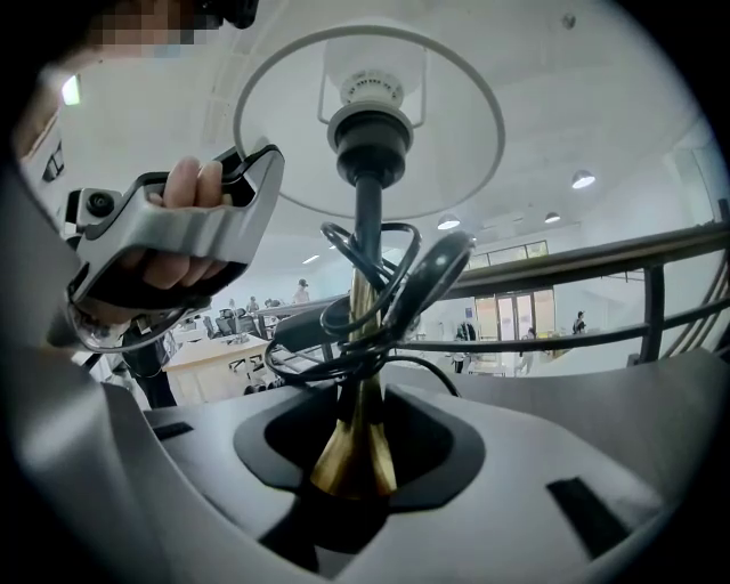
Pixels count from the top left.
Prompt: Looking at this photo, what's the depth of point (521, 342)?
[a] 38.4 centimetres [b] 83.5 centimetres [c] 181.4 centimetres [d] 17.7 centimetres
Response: [a] 38.4 centimetres

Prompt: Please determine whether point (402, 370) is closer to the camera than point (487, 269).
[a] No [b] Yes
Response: [a] No

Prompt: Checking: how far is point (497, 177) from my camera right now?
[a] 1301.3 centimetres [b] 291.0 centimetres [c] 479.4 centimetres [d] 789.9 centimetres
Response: [b] 291.0 centimetres

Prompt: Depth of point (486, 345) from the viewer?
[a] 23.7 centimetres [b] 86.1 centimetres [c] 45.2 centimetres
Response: [c] 45.2 centimetres

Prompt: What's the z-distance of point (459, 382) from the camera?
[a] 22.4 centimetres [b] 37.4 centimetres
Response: [b] 37.4 centimetres

